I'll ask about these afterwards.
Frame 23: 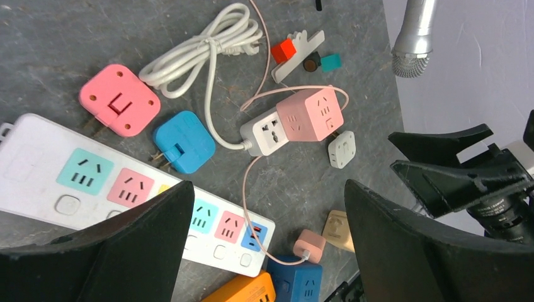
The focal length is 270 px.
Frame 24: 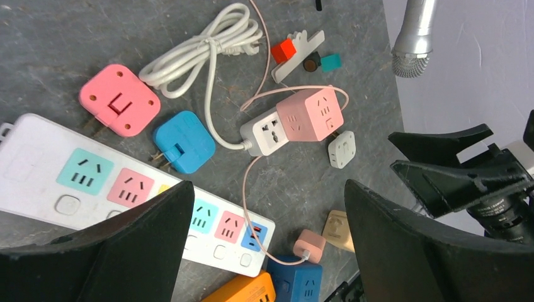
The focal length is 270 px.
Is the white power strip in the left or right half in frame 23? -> left
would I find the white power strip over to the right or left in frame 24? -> left
